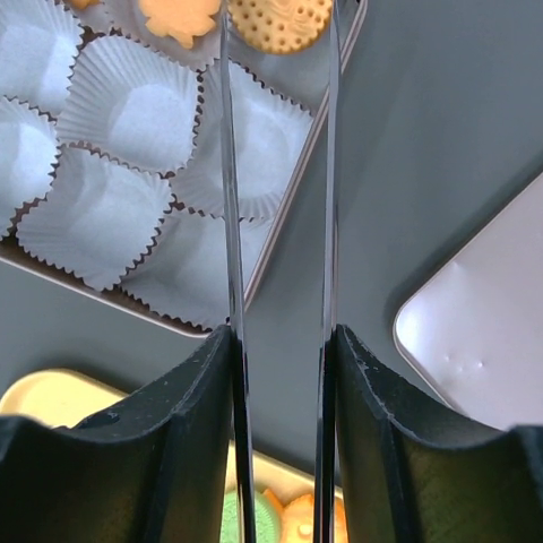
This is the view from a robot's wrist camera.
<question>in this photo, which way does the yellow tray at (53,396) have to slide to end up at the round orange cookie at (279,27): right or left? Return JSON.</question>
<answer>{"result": "right"}</answer>
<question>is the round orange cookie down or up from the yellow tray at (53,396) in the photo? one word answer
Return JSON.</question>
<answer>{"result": "up"}</answer>
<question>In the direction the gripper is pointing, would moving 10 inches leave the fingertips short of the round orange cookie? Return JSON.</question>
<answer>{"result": false}</answer>
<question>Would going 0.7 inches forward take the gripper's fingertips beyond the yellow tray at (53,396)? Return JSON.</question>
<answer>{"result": false}</answer>
